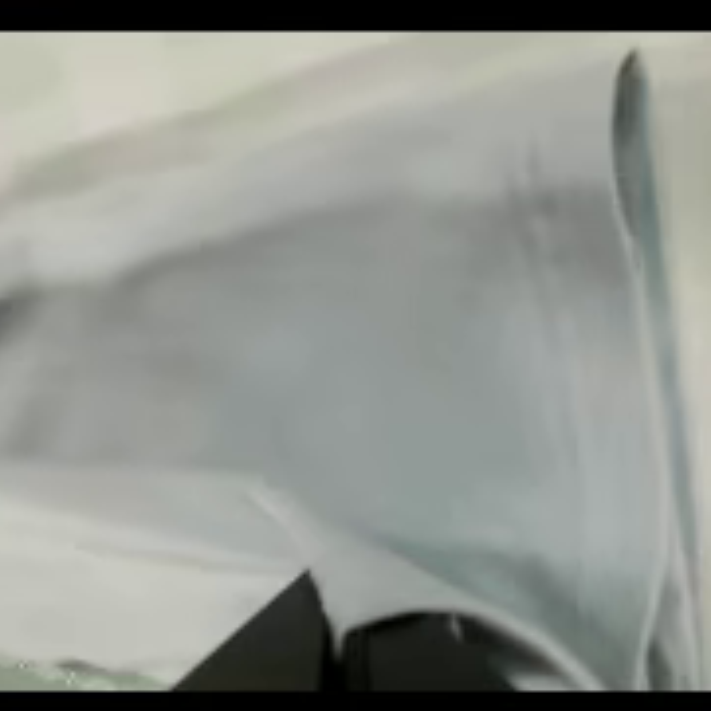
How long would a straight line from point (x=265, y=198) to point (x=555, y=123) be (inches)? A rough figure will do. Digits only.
3
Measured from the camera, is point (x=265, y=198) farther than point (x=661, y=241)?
yes
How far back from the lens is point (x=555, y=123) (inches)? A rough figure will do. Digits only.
8
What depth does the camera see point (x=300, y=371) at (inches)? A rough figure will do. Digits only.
10
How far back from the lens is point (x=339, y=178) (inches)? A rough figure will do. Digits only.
9
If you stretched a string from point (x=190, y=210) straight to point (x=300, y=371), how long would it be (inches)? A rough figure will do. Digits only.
2
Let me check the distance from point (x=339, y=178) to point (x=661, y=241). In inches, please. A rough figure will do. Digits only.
3
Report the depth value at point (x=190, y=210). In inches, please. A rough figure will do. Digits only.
10
